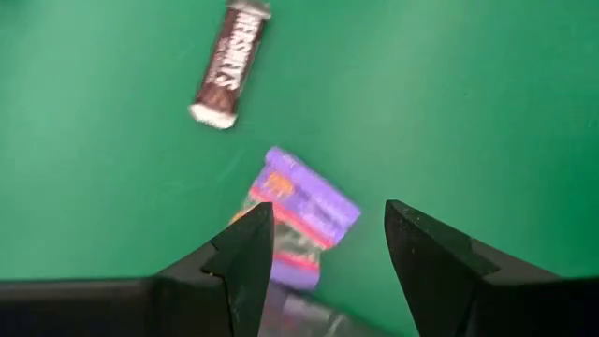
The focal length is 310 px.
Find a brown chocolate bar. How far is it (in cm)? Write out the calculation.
Position in the image: (223, 92)
Edge pixels: (212, 55), (248, 68)
Size in pixels = sqrt((248 - 212)^2 + (68 - 55)^2) = 38 px
Real size: about 2.5 cm
Distance = focal length * real size / size in pixels = 310 * 2.5 / 38 = 20.4 cm
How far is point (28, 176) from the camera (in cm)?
21.2
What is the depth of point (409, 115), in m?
0.208
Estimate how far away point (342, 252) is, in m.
0.208
